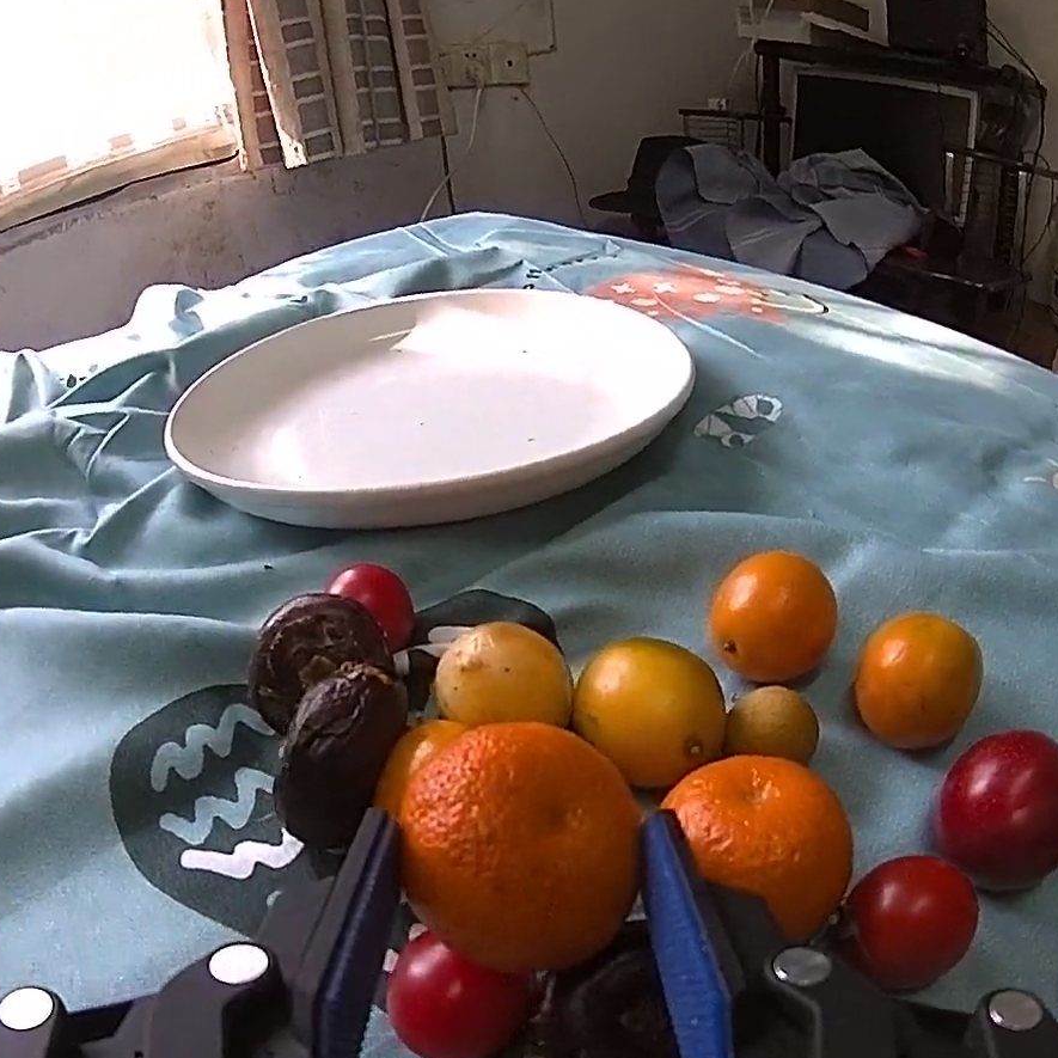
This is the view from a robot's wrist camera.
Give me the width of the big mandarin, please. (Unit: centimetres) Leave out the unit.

3.9

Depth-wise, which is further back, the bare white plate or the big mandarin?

bare white plate

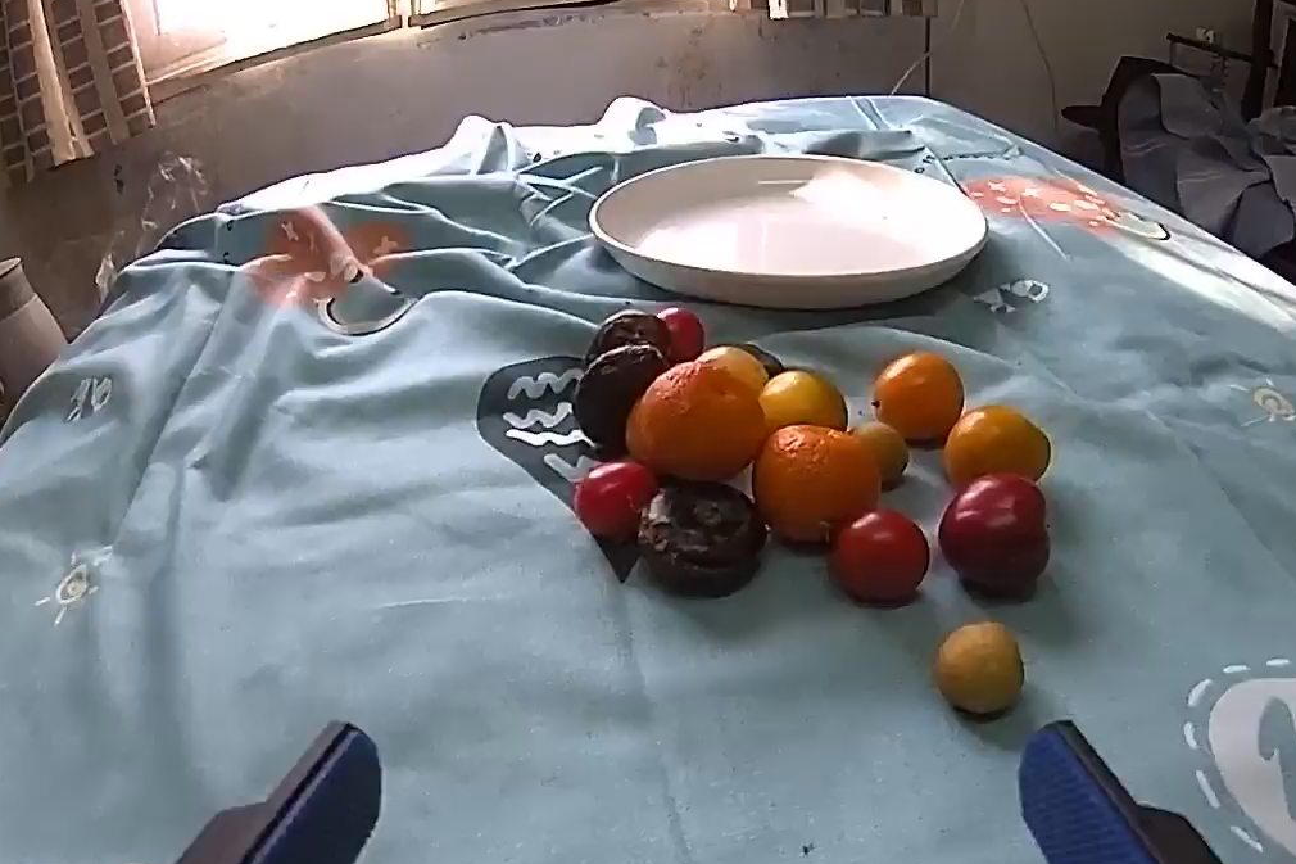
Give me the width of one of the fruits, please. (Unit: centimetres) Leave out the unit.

4.5

